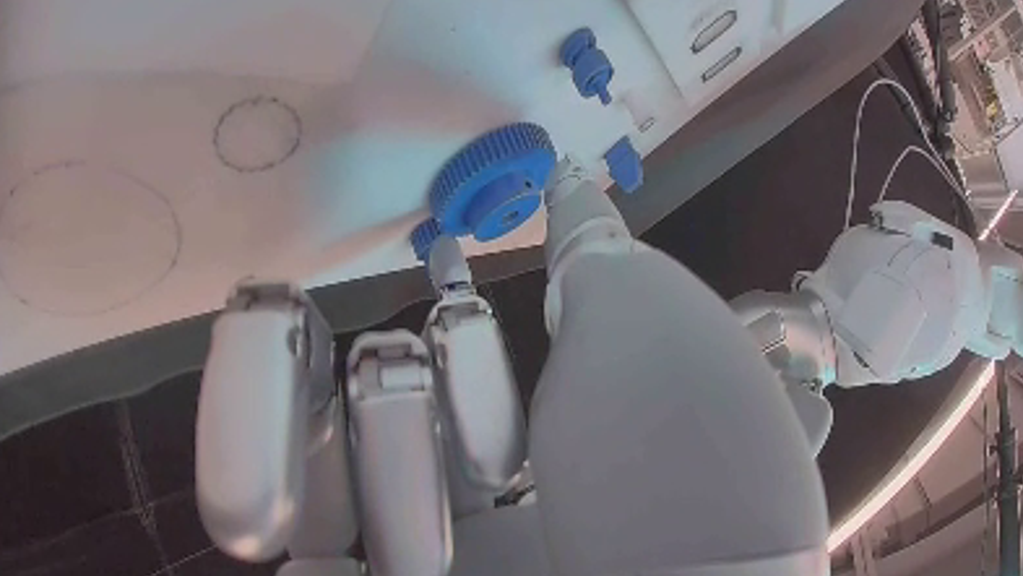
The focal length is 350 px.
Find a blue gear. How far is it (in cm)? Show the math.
Pixel: (493, 183)
Edge pixels: (437, 222), (550, 147)
Size in pixels = √((550 - 437)² + (222 - 147)²) = 136 px
Real size ≈ 5.7 cm
Depth = focal length · real size / size in pixels = 350 · 5.7 / 136 = 14.7 cm
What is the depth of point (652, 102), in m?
0.196
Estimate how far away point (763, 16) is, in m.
0.147
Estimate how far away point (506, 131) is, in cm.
14.2
